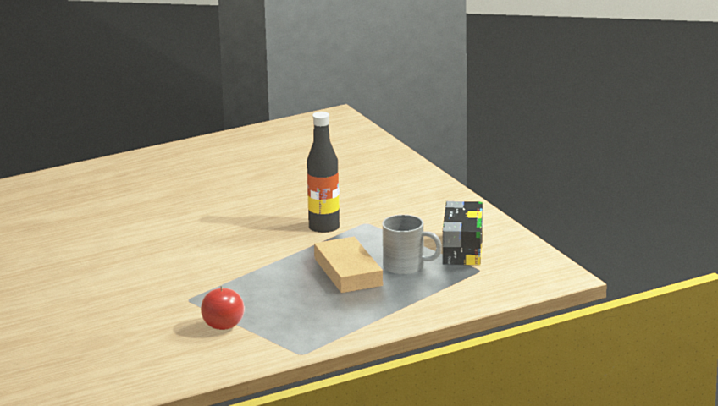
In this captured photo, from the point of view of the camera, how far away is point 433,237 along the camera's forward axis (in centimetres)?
409.4

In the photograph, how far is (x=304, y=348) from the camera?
3.857 meters

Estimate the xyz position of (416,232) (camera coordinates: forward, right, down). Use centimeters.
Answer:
(408.8, 10.6, 5.3)

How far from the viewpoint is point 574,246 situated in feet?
18.969

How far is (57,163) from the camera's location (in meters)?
6.342

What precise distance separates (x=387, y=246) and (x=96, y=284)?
535mm

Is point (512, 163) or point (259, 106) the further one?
point (512, 163)

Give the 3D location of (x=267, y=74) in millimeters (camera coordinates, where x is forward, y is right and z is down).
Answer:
(5439, -222, -311)

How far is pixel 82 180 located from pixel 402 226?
0.747 m

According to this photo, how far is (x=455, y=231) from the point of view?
411.4 centimetres

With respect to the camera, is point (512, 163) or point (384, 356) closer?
point (384, 356)

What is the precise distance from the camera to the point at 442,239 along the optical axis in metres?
4.123

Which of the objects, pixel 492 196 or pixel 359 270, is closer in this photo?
pixel 359 270

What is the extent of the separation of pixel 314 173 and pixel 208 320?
46.0 cm

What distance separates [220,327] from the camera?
12.804ft

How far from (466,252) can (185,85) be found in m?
2.878

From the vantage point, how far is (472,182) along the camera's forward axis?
616.5 centimetres

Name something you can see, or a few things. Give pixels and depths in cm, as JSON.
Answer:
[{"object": "mug", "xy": [405, 244], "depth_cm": 408.8}, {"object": "bottle", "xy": [323, 178], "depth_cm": 423.5}]
